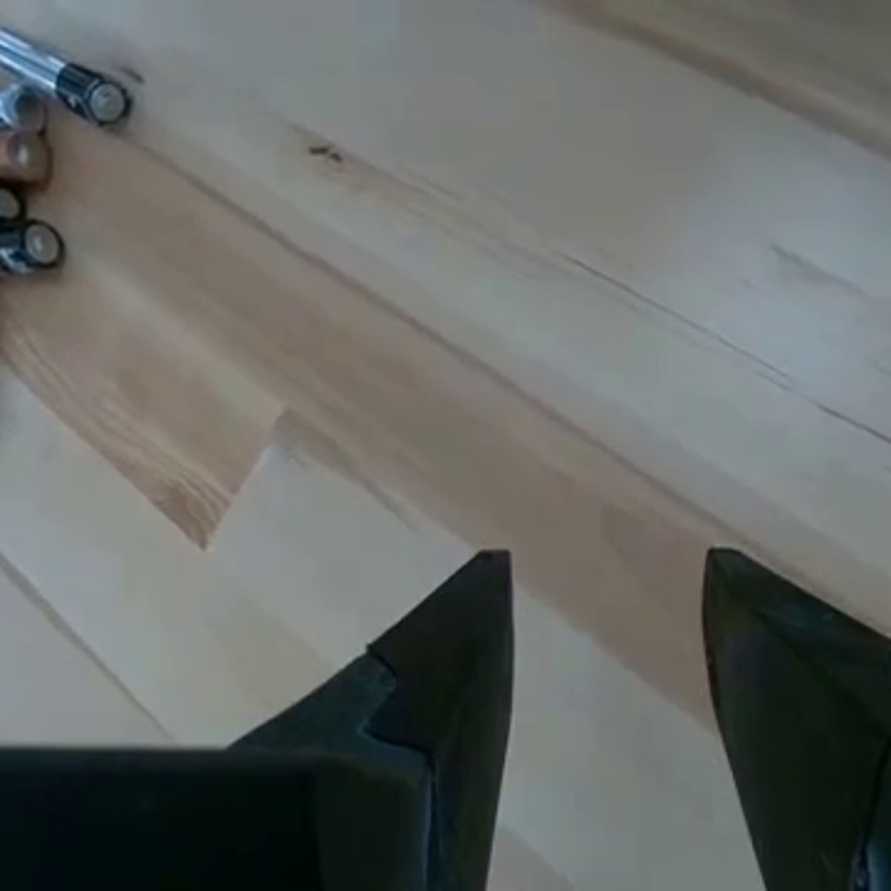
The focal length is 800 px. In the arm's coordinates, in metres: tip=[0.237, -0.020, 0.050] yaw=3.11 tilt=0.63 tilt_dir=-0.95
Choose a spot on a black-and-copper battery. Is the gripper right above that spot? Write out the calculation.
Black-and-copper battery: at (6, 159)
Where the gripper would land: (690, 581)
Gap right in the picture ≈ -0.190 m
Gap up in the picture ≈ 0.117 m
Picture right, in the arm's axes = (cos(yaw), sin(yaw)) = (cos(3.11), sin(3.11)) = (-1.000, 0.032)
Picture up, in the arm's axes = (-sin(yaw), cos(yaw)) = (-0.032, -1.000)
Move = gap right × picture right + gap up × picture up = -0.190 × (-1.000, 0.032) + 0.117 × (-0.032, -1.000) = (0.186, -0.123) m
Goal = tip + move = (0.237, -0.020) + (0.186, -0.123) = (0.423, -0.143) m
Distance to move = √(0.186² + (-0.123)²) = 0.223 m
Lined up (within 0.02 m)? 0.223 ≥ 0.02, so no
